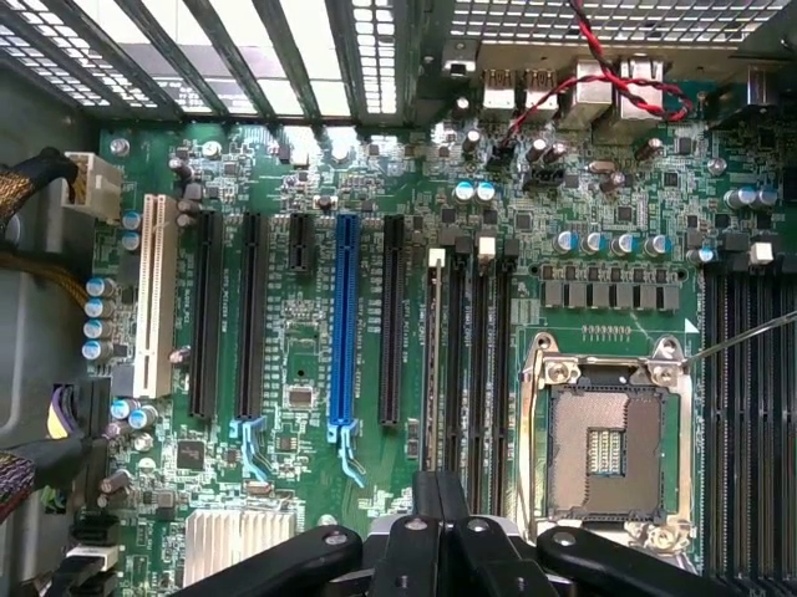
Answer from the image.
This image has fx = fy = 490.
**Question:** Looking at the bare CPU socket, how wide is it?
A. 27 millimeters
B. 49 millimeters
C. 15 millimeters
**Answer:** B

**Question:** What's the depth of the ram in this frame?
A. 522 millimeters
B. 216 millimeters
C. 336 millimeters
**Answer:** B

